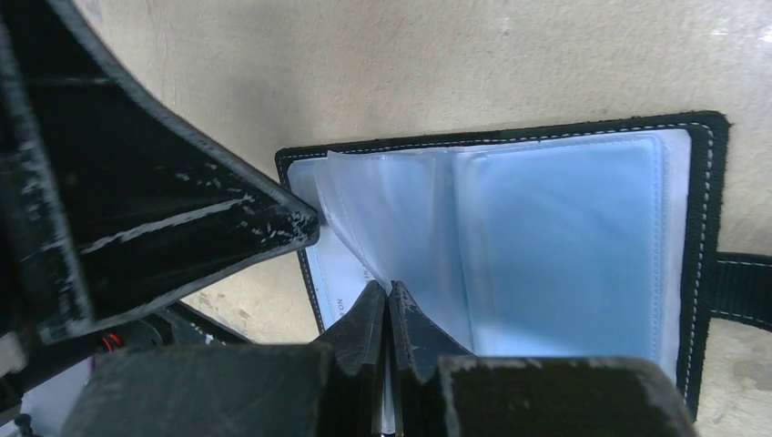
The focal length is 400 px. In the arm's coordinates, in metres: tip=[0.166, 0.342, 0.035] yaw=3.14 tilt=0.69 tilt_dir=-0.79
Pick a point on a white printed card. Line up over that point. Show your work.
White printed card: pixel (340, 278)
Spot straight below the gripper: (406, 278)
Offset right in the image: about -0.032 m
Offset up in the image: about -0.007 m
Image right, in the arm's axes = (cos(yaw), sin(yaw)) = (cos(3.14), sin(3.14)) = (-1.000, 0.002)
Image up, in the arm's axes = (-sin(yaw), cos(yaw)) = (-0.002, -1.000)
Move = offset right * image right + offset up * image up = -0.032 * (-1.000, 0.002) + (-0.007) * (-0.002, -1.000) = (0.032, 0.007) m
New position = tip + move = (0.166, 0.342) + (0.032, 0.007) = (0.198, 0.349) m
Distance to move = sqrt(0.032^2 + 0.007^2) = 0.033 m
Lined up to begin with (within 0.02 m)? 0.033 >= 0.02, so no
